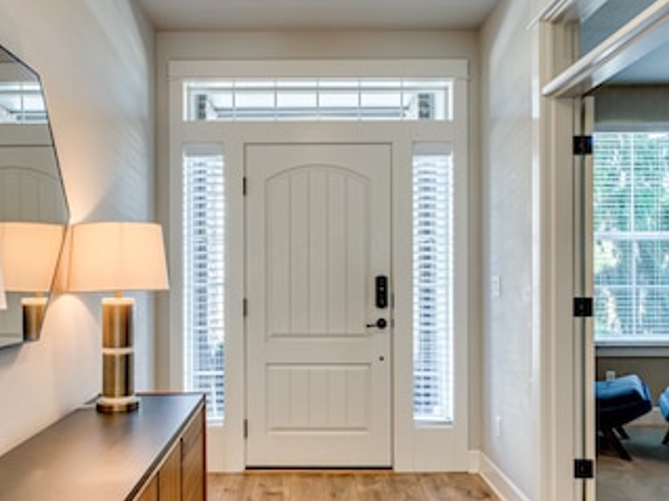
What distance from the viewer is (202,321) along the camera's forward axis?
3741 mm

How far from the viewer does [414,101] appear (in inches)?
152

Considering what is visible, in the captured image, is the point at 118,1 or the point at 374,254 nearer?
the point at 118,1

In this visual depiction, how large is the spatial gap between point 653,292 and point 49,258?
4713 millimetres

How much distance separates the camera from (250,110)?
3.80m

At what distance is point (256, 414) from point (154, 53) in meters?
2.31

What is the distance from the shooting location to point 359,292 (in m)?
3.76

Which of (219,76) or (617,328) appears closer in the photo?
(219,76)

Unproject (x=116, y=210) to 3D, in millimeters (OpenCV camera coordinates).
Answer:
(-1059, -191, 2892)

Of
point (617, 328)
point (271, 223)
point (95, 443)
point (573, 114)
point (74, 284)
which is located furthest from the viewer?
point (617, 328)

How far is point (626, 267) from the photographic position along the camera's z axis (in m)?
5.12

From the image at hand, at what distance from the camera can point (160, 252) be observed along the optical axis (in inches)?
91.0

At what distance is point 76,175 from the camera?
2381 mm

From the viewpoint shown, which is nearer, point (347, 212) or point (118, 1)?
point (118, 1)

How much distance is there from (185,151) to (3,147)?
2.05 m

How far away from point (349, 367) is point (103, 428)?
1.97m

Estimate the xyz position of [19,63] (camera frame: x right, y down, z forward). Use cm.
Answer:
(-98, -58, 186)

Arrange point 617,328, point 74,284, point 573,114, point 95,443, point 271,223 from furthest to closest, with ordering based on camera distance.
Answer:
point 617,328 → point 271,223 → point 573,114 → point 74,284 → point 95,443

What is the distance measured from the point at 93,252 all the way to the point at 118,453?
0.79 meters

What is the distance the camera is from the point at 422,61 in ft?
12.5

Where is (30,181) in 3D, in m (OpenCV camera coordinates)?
(-0.98, -0.22, 1.91)

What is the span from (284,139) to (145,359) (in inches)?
61.0

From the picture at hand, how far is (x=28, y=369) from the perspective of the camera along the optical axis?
1896mm
